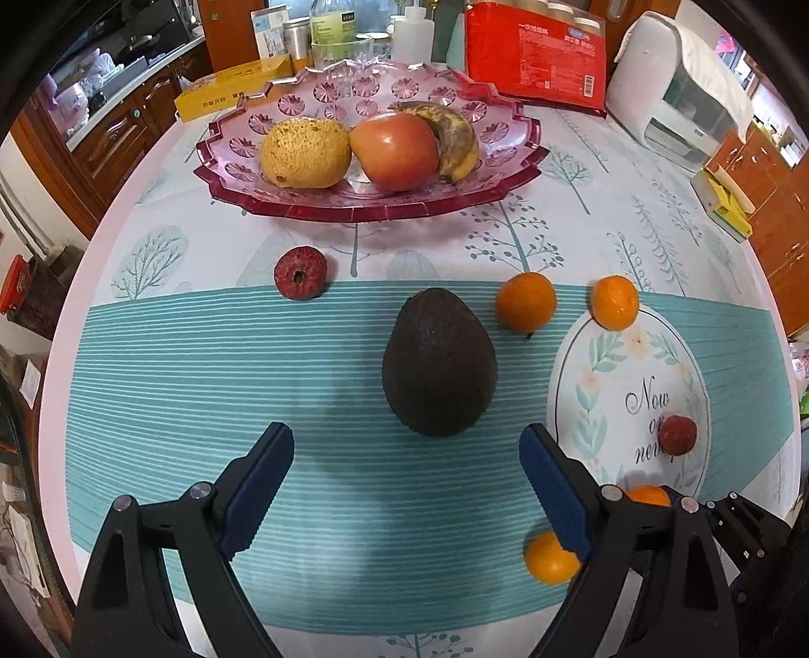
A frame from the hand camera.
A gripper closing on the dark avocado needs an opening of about 2.2 in.
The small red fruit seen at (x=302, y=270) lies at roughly 7.0 in from the camera.
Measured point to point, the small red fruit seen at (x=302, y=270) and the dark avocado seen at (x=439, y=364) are 4.0 in apart.
